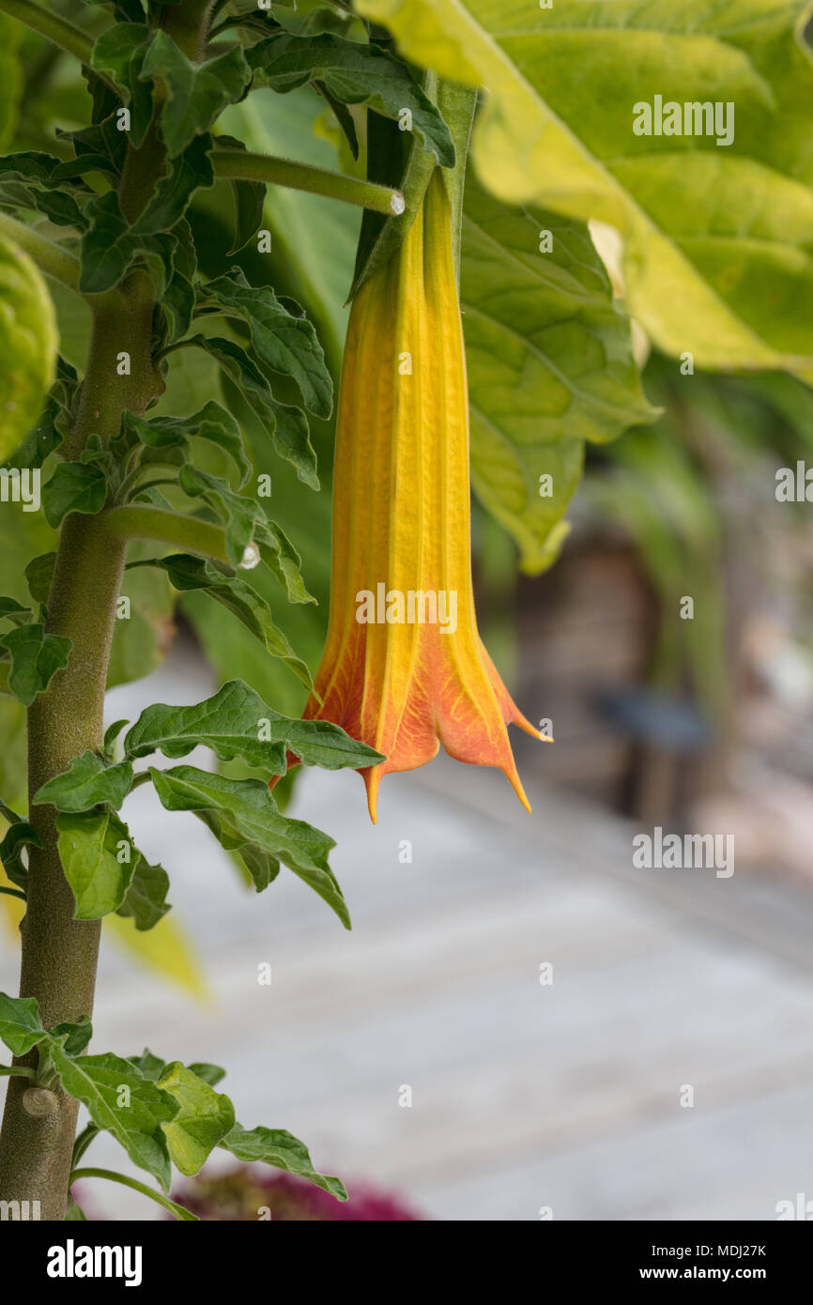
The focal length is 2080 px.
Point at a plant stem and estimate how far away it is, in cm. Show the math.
Location: (305, 179)
Edges: (210, 157), (402, 203)
Apparent size = sqrt((402 - 210)^2 + (203 - 157)^2) = 197 px
Actual size ≈ 4.9 cm
Distance = focal length * actual size / apparent size = 2080 * 4.9 / 197 = 51.7 cm
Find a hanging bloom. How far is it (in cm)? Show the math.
Location: (408, 526)
Edges: (372, 819), (435, 176)
Apparent size = sqrt((435 - 372)^2 + (819 - 176)^2) = 646 px
Actual size ≈ 16.8 cm
Distance = focal length * actual size / apparent size = 2080 * 16.8 / 646 = 54.1 cm
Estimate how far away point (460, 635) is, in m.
0.541
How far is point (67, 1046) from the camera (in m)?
0.523
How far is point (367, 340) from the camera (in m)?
0.541
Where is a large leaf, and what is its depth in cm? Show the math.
Location: (539, 363)
Edges: (528, 207), (547, 562)
Apparent size = sqrt((547 - 528)^2 + (562 - 207)^2) = 356 px
Actual size ≈ 11.6 cm
Distance = focal length * actual size / apparent size = 2080 * 11.6 / 356 = 67.8 cm
